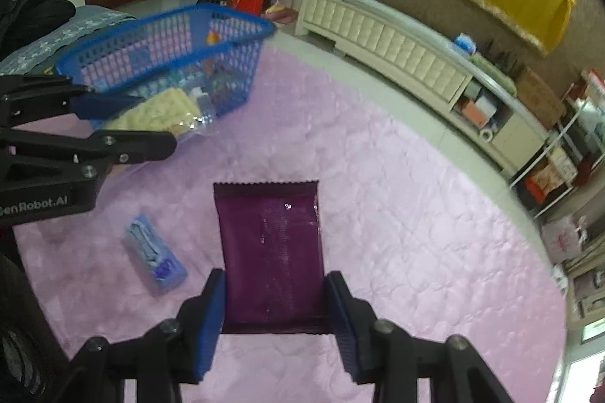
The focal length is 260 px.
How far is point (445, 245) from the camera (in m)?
0.287
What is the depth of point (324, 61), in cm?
128.9
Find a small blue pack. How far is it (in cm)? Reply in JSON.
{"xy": [155, 256], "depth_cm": 21.5}
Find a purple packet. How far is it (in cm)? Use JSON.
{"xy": [271, 252], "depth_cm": 11.5}
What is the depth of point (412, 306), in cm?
24.0
